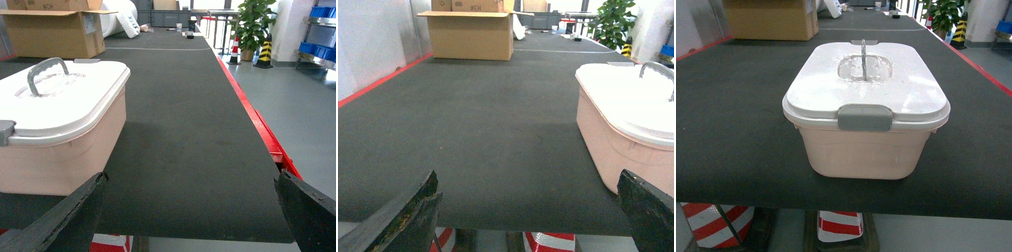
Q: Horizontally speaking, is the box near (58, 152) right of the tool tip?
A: No.
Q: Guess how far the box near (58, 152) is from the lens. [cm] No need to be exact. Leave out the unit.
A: 28
